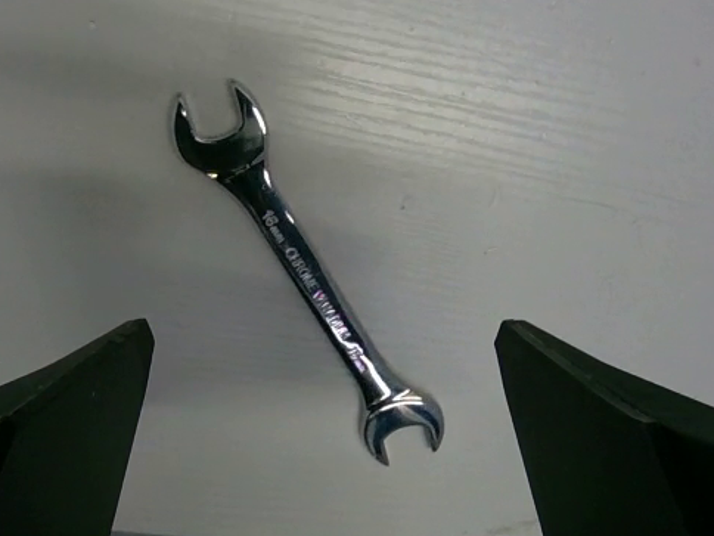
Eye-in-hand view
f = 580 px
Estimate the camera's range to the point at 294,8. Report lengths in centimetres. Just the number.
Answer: 18.9
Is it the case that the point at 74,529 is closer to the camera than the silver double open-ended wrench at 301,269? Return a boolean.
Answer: True
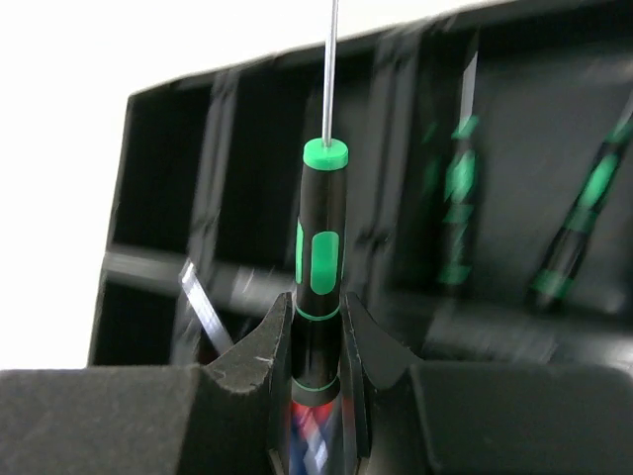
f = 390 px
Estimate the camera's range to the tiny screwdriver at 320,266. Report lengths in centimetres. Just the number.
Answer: 10.2
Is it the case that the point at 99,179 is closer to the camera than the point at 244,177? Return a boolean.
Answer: False
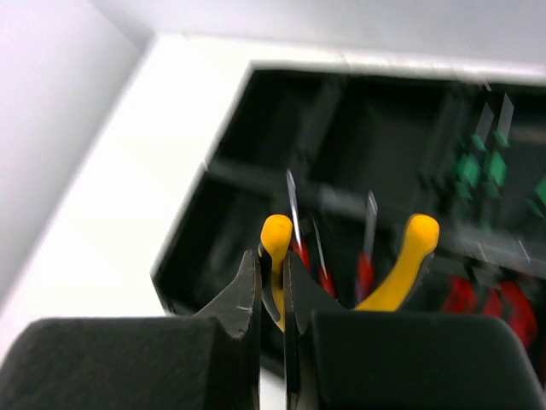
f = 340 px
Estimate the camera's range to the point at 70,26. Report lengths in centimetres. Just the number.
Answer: 63.9
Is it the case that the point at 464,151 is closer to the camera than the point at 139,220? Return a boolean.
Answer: True
